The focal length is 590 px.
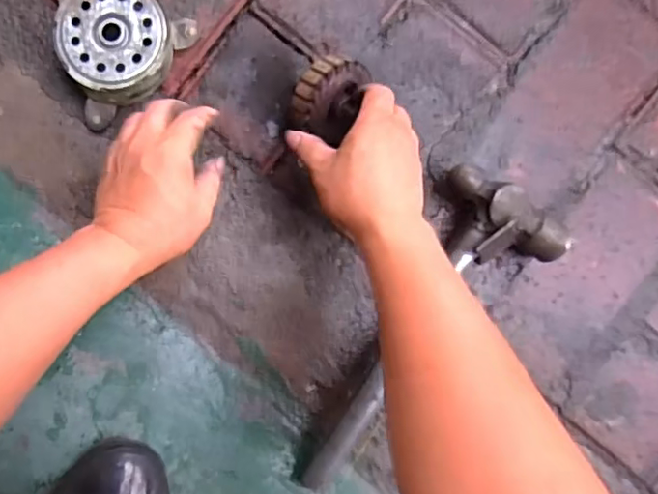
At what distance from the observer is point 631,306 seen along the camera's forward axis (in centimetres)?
65.9

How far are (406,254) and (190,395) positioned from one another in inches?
10.29

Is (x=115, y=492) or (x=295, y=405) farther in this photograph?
(x=295, y=405)

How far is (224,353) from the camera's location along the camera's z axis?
0.567 meters

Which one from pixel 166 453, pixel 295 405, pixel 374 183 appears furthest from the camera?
pixel 295 405

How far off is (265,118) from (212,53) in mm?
82

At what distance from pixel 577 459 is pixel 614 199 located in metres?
0.369

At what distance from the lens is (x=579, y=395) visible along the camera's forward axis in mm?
647

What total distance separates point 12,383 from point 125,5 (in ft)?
1.113

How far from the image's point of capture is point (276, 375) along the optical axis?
1.909 ft

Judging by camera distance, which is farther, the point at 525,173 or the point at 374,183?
the point at 525,173

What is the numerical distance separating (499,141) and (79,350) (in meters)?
0.445

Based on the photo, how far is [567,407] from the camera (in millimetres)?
643

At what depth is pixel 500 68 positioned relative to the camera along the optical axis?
0.616 meters

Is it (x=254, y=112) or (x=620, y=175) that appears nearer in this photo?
(x=254, y=112)

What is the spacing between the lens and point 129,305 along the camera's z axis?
1.772 feet

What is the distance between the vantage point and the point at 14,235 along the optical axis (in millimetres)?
510

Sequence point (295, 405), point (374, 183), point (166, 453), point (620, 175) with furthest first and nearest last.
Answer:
point (620, 175)
point (295, 405)
point (166, 453)
point (374, 183)

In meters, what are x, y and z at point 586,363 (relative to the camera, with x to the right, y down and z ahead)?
(0.237, 0.112, 0.650)

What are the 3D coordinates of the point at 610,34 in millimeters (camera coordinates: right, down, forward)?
(257, -204, 641)

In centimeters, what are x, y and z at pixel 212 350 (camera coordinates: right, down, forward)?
(-11.5, 10.0, 56.3)

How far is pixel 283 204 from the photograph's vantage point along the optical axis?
0.578m

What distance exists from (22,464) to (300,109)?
0.390 m
